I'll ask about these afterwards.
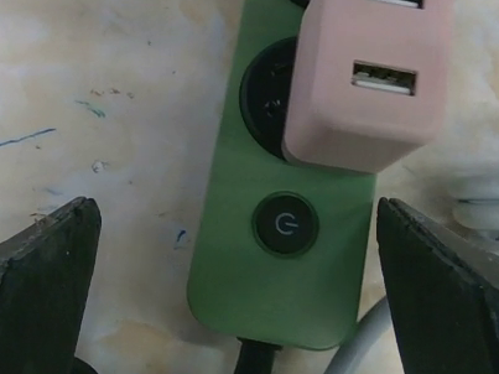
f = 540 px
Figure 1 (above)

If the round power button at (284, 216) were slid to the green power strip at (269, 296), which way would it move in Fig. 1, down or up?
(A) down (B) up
A
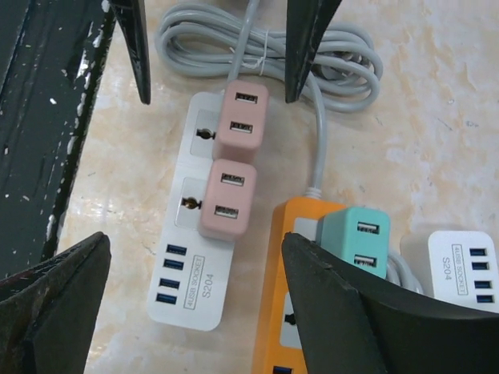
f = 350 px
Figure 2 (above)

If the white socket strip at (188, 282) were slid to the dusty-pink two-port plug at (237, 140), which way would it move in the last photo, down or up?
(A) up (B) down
A
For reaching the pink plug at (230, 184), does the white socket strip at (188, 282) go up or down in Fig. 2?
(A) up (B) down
A
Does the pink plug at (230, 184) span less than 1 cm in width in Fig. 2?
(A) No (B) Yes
A
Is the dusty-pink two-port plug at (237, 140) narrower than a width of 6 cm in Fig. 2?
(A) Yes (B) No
A
